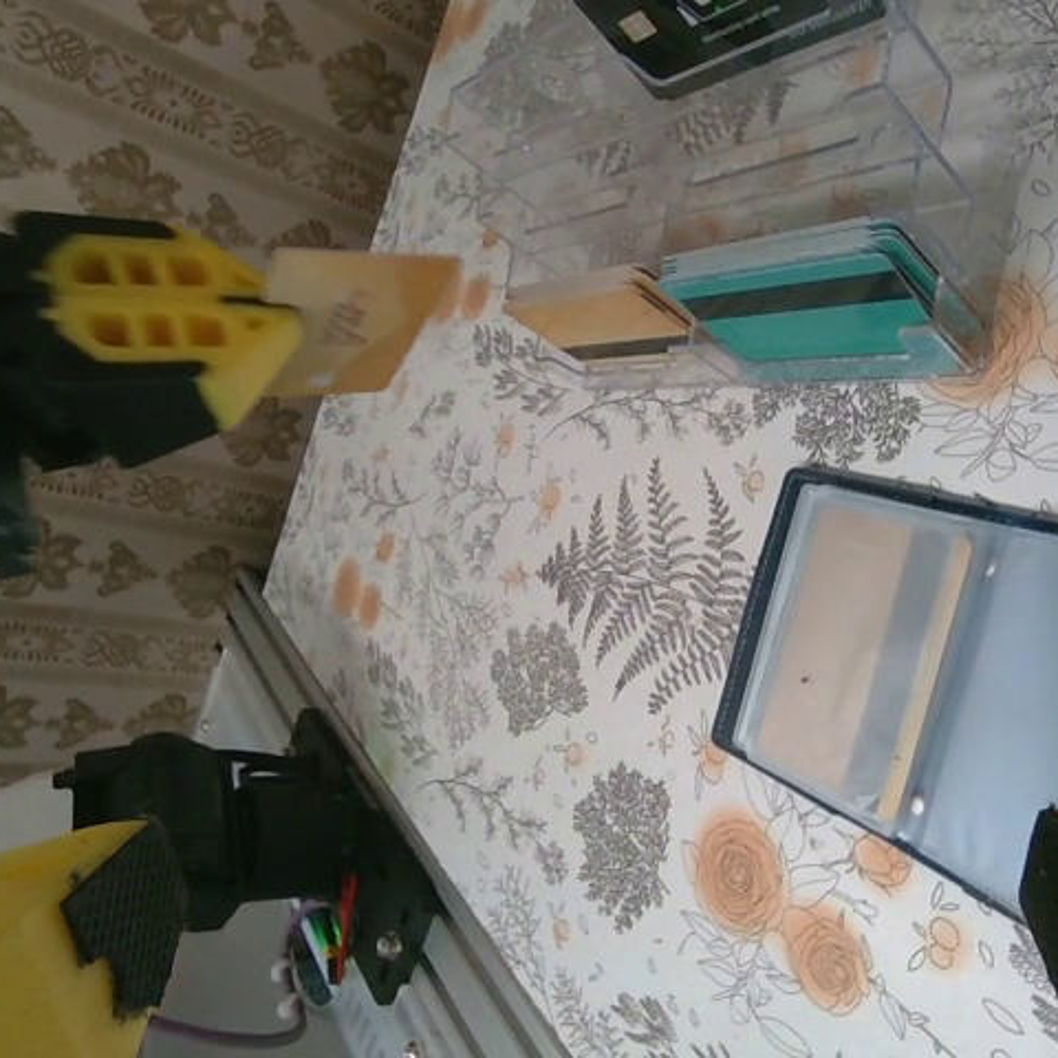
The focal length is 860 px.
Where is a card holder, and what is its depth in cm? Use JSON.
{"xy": [944, 666], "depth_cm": 24.5}
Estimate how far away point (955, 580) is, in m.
0.25
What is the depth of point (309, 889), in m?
0.47
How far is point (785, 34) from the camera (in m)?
0.24
